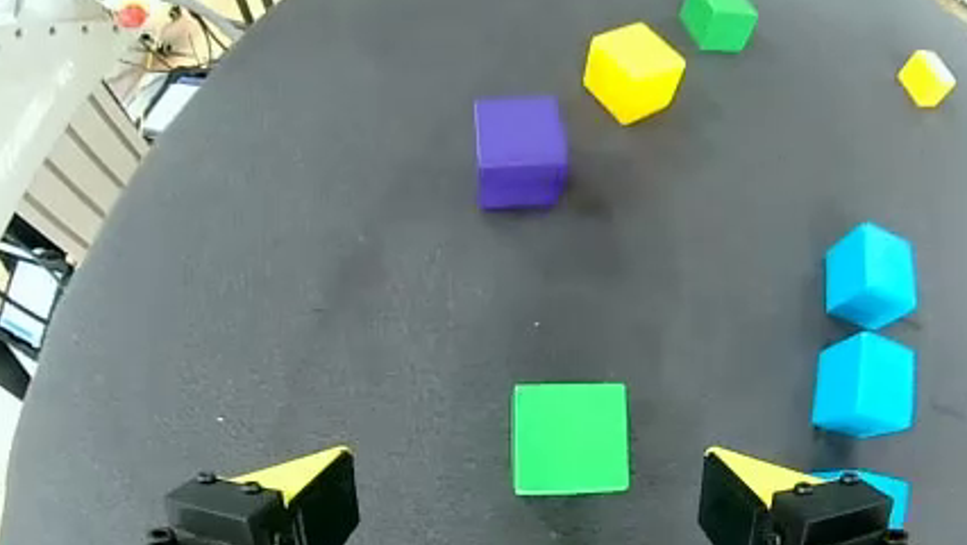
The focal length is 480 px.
Which direction, right or left, should a viewer glance to move from the blue cube at 872,291 over to the green cube at 568,428 in this picture?
=> left
From the viewpoint of someone looking back toward the camera, is the purple cube at 518,128 left of the blue cube at 872,291?
=> no
